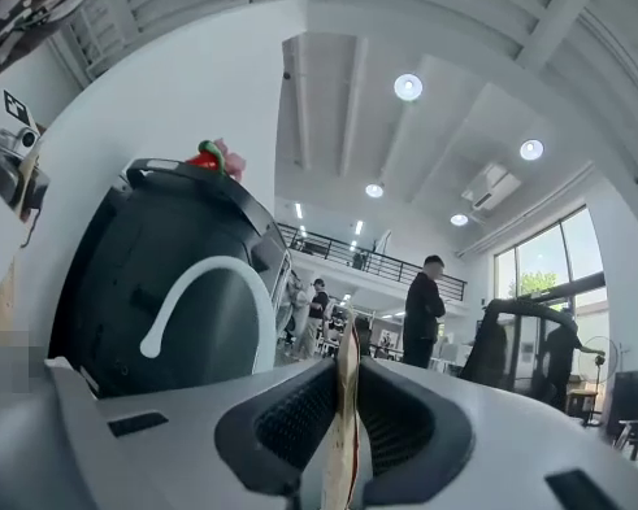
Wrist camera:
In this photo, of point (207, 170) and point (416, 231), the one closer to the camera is point (207, 170).
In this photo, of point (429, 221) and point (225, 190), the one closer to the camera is point (225, 190).
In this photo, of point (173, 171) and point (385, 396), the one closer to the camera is point (385, 396).
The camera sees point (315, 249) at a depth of 611.3 cm.
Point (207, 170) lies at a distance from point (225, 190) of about 6.6 cm.
